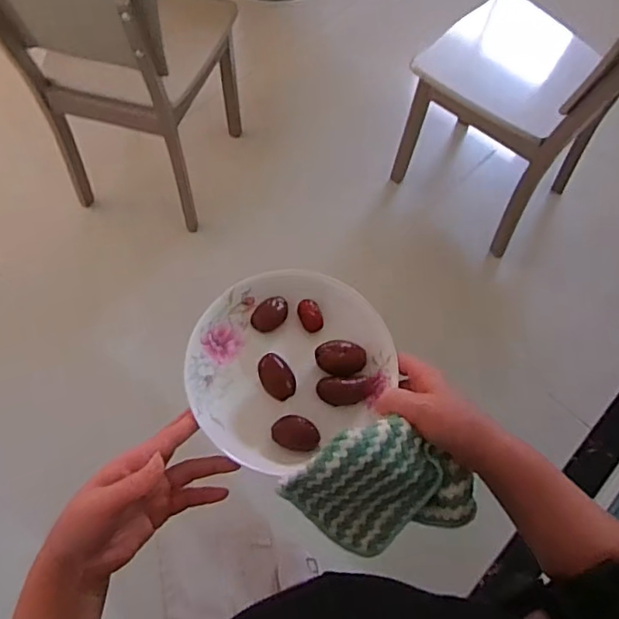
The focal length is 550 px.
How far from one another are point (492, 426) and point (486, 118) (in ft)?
3.33

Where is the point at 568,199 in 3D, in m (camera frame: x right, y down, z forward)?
(0.768, -0.326, 1.641)

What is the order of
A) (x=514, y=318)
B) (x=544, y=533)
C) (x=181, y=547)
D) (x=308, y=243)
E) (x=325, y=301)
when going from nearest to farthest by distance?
(x=544, y=533), (x=325, y=301), (x=181, y=547), (x=514, y=318), (x=308, y=243)

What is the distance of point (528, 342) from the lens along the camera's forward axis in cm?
148.4

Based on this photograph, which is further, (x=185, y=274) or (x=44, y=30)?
(x=185, y=274)

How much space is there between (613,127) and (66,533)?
77.60 inches

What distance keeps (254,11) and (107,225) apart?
0.80 meters

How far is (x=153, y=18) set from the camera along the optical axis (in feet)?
3.24

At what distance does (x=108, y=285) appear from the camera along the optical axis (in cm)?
163.1

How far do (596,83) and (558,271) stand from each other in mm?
605

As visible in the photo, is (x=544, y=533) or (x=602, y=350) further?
(x=602, y=350)

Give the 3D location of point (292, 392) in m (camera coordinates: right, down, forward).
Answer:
(-0.015, 0.070, 0.463)

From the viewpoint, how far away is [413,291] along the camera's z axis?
5.575 ft

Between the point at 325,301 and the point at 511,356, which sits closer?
the point at 325,301

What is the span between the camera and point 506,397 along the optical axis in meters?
1.36

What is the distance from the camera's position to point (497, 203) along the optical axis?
160.3cm

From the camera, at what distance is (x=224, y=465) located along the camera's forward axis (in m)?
0.44

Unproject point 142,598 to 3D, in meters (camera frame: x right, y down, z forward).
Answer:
(-0.343, 0.592, 1.134)

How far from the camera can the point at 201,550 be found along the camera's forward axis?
120.1 centimetres

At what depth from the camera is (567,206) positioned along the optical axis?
164.4 cm

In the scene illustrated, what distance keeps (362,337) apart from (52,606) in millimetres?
305

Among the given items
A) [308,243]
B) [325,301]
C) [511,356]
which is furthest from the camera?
[308,243]

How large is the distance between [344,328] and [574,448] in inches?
42.30
